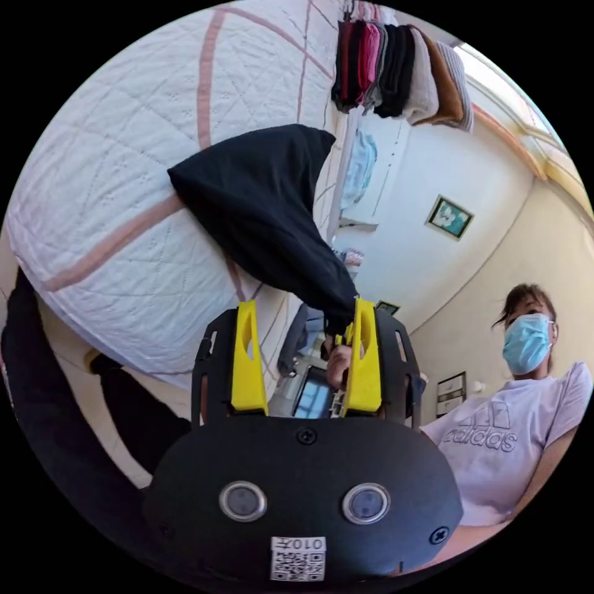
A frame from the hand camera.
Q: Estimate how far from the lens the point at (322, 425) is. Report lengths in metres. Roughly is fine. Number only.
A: 0.05
